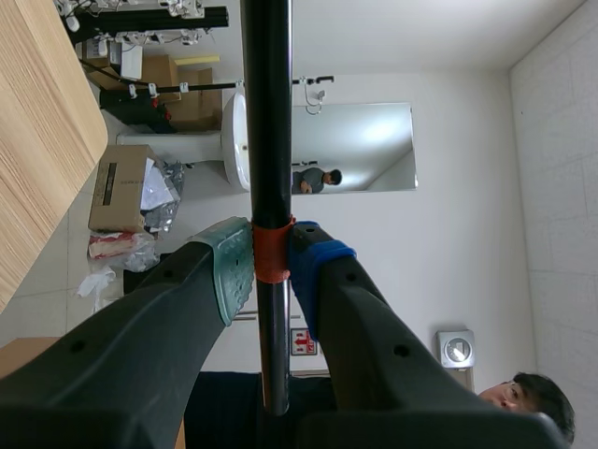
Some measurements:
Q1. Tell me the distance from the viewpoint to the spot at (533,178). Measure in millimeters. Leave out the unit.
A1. 2216

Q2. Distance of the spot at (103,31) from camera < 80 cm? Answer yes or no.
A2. no

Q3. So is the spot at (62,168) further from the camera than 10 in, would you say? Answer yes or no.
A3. yes

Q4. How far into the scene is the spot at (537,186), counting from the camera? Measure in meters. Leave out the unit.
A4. 2.178

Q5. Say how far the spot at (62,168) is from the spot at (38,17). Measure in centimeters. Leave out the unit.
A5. 18.0

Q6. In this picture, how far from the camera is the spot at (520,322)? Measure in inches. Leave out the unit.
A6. 90.7

